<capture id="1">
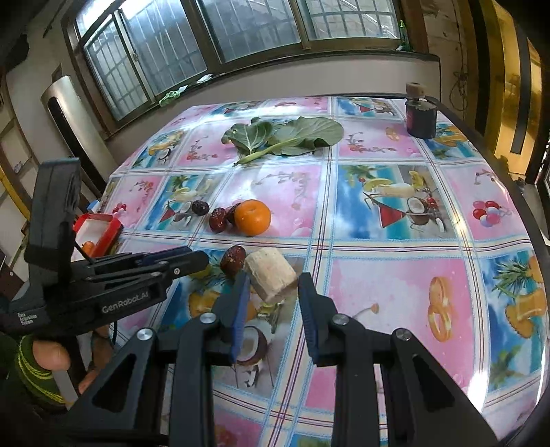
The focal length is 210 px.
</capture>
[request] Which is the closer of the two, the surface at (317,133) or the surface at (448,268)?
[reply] The surface at (448,268)
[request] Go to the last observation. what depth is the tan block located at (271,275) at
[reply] Approximately 11.6 cm
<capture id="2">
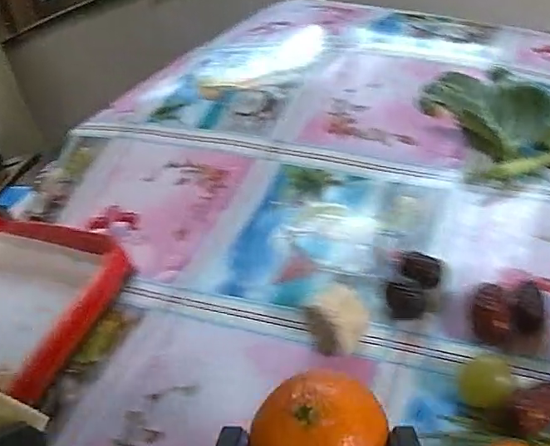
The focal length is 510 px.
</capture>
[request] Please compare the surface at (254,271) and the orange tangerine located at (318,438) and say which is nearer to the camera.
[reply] The orange tangerine located at (318,438)
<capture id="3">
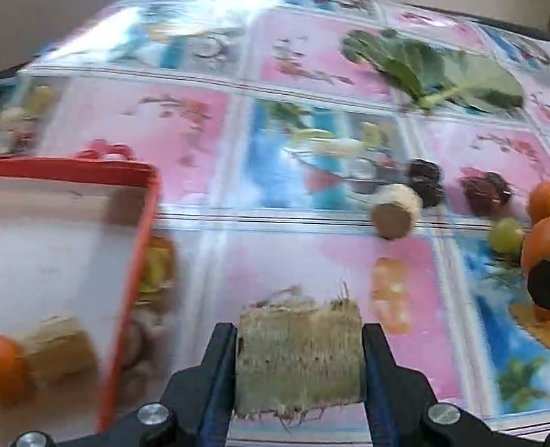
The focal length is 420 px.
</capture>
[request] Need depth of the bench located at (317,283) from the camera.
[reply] Approximately 24.0 cm
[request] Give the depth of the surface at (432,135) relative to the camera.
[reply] Approximately 34.2 cm
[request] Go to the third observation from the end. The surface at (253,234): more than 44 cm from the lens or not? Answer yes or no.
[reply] No
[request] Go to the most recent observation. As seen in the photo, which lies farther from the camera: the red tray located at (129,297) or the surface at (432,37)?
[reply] The surface at (432,37)
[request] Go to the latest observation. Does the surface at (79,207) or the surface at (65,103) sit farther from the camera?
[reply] The surface at (65,103)
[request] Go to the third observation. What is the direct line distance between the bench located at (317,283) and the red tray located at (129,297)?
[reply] Approximately 10.5 cm
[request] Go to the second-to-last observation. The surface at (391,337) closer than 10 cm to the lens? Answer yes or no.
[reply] No
